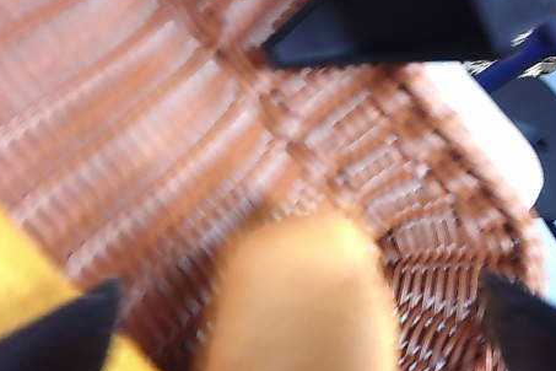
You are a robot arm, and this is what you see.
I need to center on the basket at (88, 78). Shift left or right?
Left
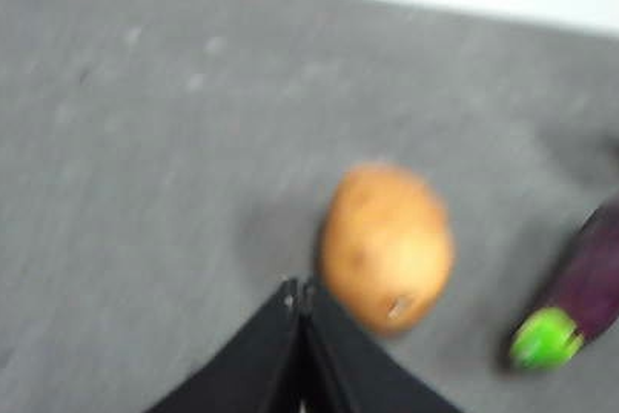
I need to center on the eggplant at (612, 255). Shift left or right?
Right
